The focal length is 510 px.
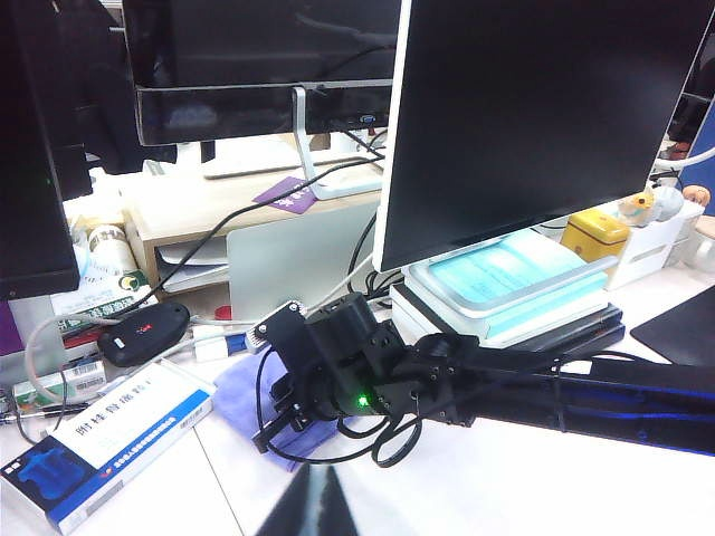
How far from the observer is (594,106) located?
0.621 meters

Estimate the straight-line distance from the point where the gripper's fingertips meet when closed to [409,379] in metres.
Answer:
0.334

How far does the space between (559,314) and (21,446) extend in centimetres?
67.1

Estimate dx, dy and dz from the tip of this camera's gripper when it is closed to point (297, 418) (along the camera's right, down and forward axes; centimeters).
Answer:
(-6.3, 11.7, 43.3)

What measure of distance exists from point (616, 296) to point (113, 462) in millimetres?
807

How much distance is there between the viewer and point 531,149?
59.5 centimetres

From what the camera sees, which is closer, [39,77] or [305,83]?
[39,77]

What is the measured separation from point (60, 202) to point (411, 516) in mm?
425

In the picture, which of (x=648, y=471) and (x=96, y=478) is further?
(x=648, y=471)

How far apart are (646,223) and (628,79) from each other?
0.319 meters

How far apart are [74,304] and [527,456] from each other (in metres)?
0.579

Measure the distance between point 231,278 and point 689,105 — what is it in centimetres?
336.7

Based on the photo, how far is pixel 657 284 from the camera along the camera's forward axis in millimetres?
945

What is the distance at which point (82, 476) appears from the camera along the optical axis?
49.4cm

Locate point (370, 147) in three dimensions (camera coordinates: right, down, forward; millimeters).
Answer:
(6, -220, 920)

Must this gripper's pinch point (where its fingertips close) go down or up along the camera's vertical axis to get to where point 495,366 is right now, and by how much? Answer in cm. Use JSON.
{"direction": "down", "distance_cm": 3.9}

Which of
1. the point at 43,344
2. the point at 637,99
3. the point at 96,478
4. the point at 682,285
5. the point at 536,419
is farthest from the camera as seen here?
the point at 682,285

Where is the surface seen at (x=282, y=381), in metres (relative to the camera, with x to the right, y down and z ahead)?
(-0.091, 0.120, 0.544)

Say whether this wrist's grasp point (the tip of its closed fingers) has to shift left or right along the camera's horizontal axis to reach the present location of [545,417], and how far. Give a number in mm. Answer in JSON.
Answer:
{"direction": "right", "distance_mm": 139}

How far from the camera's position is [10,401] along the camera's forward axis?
0.565 metres

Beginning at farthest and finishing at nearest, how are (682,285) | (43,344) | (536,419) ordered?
(682,285) > (43,344) > (536,419)

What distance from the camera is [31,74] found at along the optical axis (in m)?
0.327

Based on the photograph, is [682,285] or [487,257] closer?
[487,257]

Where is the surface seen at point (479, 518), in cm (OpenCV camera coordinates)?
(11.4, 25.4, 51.8)

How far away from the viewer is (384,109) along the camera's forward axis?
89.9cm

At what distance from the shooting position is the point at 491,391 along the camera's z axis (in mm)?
393

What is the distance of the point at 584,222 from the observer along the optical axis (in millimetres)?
830
